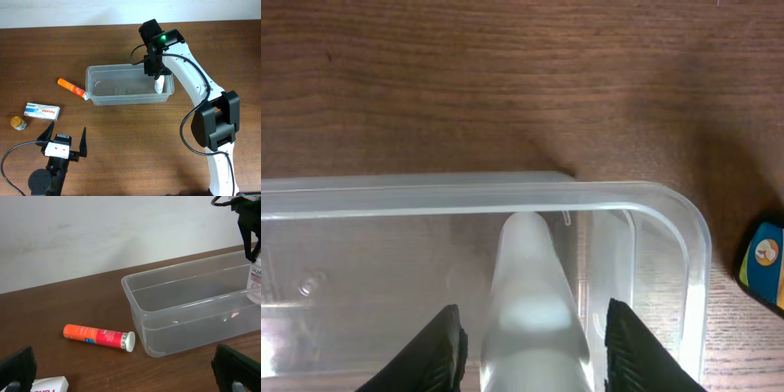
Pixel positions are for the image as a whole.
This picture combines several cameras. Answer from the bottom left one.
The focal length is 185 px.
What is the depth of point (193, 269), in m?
0.381
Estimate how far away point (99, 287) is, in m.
0.550
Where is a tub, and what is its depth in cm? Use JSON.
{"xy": [182, 326], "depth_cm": 28.6}
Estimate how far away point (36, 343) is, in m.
0.370
